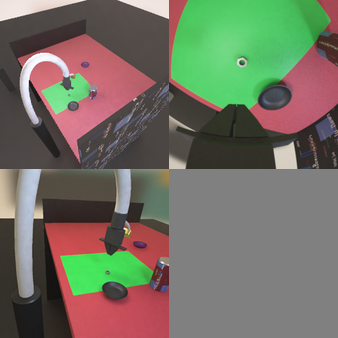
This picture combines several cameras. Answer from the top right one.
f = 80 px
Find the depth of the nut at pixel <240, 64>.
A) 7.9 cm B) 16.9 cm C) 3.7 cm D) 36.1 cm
B
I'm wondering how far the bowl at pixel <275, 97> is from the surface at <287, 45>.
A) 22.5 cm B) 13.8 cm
B
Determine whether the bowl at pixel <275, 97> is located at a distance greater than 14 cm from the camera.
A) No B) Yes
B
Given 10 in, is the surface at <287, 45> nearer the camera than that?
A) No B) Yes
B
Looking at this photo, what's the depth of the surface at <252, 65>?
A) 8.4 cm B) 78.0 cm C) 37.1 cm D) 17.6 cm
D
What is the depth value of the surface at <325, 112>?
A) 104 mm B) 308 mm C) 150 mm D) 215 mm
B
